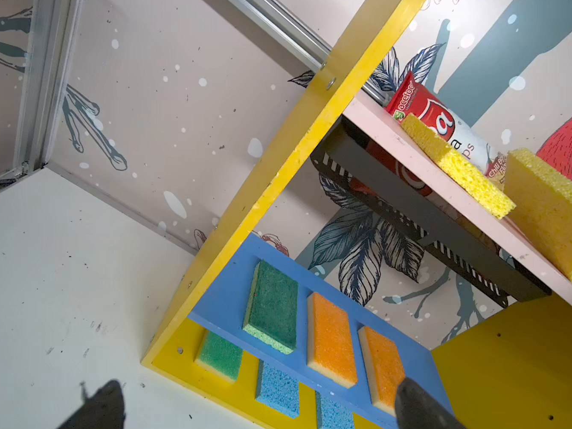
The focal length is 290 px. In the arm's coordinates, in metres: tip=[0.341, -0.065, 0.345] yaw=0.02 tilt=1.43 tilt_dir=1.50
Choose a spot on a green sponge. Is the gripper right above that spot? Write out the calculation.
Green sponge: pixel (269, 323)
Spot straight below the gripper: below the picture
Gap right in the picture ≈ 0.132 m
Gap up in the picture ≈ 0.183 m
Picture right, in the arm's axes = (cos(yaw), sin(yaw)) = (cos(0.02), sin(0.02)) = (1.000, 0.020)
Picture up, in the arm's axes = (-sin(yaw), cos(yaw)) = (-0.020, 1.000)
Move = gap right × picture right + gap up × picture up = 0.132 × (1.000, 0.020) + 0.183 × (-0.020, 1.000) = (0.128, 0.186) m
Goal = tip + move = (0.341, -0.065) + (0.128, 0.186) = (0.469, 0.121) m
Length of the move = √(0.128² + 0.186²) = 0.226 m
Lined up (within 0.02 m)? 0.226 ≥ 0.02, so no
